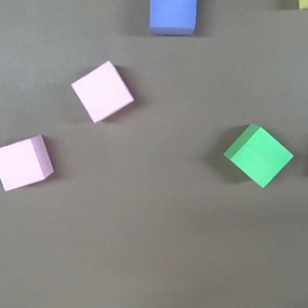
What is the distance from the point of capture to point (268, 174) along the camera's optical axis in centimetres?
57.8

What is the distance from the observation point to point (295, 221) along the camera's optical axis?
0.649 metres

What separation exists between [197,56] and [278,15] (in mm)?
127

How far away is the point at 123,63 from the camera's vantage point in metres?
0.619

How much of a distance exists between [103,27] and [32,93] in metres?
0.142

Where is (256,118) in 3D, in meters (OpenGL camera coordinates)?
(0.151, 0.052, -0.629)

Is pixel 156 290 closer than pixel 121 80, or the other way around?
pixel 121 80

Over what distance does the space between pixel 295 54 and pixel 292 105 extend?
7.2cm

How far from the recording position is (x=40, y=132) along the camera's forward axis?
632 millimetres

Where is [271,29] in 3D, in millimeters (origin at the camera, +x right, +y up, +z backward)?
(168, 177, -612)

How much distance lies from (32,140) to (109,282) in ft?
0.851

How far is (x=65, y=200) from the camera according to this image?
646 millimetres

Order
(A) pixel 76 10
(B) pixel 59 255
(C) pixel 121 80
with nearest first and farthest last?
1. (C) pixel 121 80
2. (A) pixel 76 10
3. (B) pixel 59 255

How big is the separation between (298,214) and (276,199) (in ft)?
0.142

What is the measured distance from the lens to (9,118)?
2.066 feet

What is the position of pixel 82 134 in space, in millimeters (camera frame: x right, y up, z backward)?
(-108, 29, -633)

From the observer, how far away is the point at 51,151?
63.6 centimetres

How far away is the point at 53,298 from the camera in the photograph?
66.7 centimetres

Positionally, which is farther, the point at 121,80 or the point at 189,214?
the point at 189,214

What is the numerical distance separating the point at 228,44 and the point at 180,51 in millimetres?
70

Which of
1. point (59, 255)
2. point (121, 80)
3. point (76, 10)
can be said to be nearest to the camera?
point (121, 80)

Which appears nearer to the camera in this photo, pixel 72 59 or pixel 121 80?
pixel 121 80

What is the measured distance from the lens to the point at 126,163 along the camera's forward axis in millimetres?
638
